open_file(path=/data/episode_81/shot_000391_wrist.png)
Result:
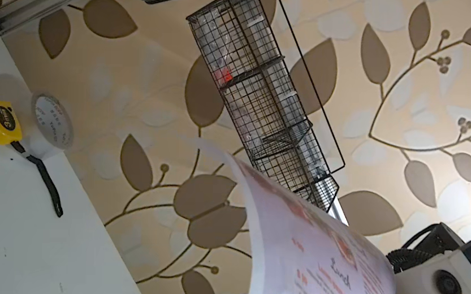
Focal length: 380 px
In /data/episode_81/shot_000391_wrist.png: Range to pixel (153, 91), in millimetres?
~752 mm
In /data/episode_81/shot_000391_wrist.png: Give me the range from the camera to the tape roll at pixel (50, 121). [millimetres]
~626 mm
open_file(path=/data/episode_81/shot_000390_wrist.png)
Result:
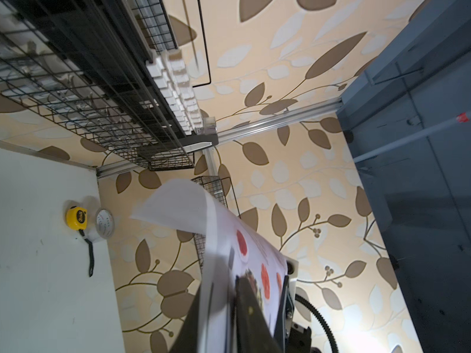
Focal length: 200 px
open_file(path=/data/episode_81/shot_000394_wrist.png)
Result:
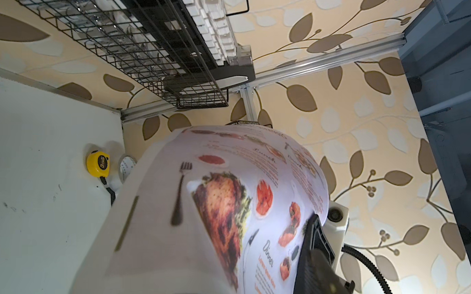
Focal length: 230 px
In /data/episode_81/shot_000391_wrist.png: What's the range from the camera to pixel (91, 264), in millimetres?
~660 mm
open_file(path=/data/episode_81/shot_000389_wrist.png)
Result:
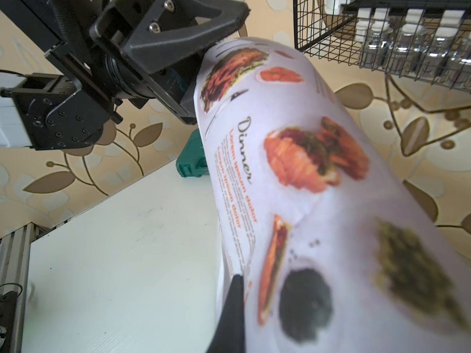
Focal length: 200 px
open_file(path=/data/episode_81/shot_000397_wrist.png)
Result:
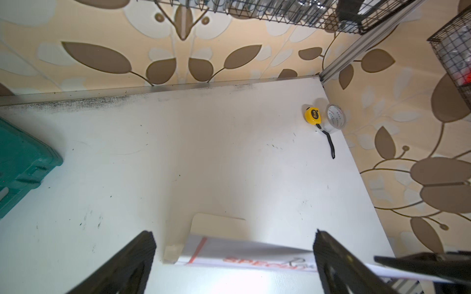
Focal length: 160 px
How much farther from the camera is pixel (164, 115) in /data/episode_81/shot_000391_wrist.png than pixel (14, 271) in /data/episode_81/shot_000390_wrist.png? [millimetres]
397 mm
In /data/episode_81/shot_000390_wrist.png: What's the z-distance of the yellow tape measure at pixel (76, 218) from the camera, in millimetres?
~517 mm
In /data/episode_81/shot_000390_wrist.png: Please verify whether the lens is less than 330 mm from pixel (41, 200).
No
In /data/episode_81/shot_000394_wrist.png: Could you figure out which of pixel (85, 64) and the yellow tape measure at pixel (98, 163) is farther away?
The yellow tape measure at pixel (98, 163)
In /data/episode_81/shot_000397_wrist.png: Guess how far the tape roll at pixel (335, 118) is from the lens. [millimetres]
~595 mm
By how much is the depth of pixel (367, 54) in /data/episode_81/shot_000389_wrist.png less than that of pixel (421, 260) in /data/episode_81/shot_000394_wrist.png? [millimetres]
451 mm
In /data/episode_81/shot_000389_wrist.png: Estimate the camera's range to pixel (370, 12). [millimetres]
~173 mm
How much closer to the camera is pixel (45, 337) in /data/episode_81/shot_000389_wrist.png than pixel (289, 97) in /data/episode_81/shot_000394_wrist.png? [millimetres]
351 mm
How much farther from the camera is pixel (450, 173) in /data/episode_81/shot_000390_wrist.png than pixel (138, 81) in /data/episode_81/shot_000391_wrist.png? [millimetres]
1665 mm
